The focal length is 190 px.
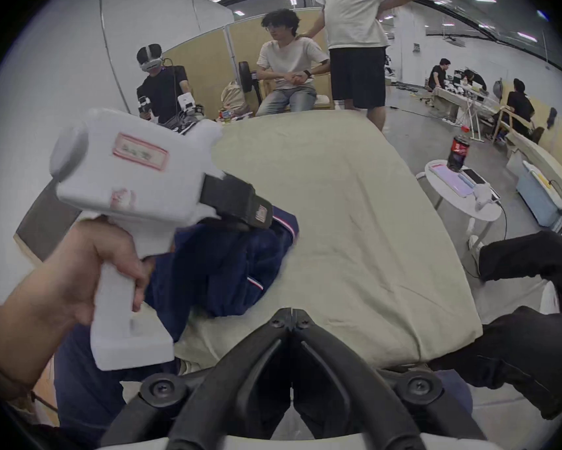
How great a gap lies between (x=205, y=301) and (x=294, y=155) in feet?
1.637

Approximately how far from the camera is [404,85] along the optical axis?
4.113 meters

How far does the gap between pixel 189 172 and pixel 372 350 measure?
295 mm

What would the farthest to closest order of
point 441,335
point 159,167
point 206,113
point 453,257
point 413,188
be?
point 206,113
point 413,188
point 453,257
point 441,335
point 159,167

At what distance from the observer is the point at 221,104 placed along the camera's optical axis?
1810 mm

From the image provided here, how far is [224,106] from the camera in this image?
5.560ft

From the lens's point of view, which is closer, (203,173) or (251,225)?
(203,173)

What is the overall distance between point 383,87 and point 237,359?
1383 mm

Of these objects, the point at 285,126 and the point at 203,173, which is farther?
the point at 285,126

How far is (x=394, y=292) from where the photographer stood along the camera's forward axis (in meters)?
0.244

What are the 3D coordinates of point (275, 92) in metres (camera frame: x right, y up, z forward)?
(-0.058, 1.034, 1.227)

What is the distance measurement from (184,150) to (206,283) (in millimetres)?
200

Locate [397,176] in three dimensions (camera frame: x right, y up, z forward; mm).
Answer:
(315, 135, 432)

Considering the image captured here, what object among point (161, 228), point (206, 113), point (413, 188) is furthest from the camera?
point (206, 113)

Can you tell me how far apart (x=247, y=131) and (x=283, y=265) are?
78.0 centimetres

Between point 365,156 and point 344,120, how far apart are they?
0.389 m

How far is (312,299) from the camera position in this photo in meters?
0.269

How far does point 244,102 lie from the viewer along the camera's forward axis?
1.725m

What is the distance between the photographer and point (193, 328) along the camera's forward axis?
0.860 feet

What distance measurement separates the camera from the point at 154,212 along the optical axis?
0.341 ft

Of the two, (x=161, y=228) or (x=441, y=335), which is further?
(x=441, y=335)

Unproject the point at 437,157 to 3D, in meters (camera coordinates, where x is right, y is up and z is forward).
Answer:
(1.466, 0.664, 1.283)

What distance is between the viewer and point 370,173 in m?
0.453
